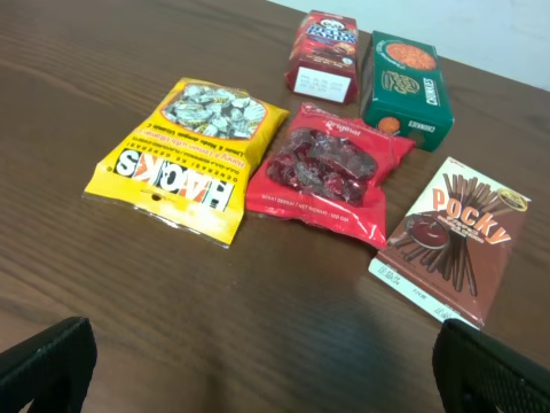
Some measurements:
If the yellow packet seen at (175, 171) slid into the red snack packet seen at (313, 185), which way would the red snack packet seen at (313, 185) get knocked from the camera's view, right or left? right
Would the NumPy slice img[:, img.shape[1] // 2:] include the yellow packet seen at (175, 171)? no
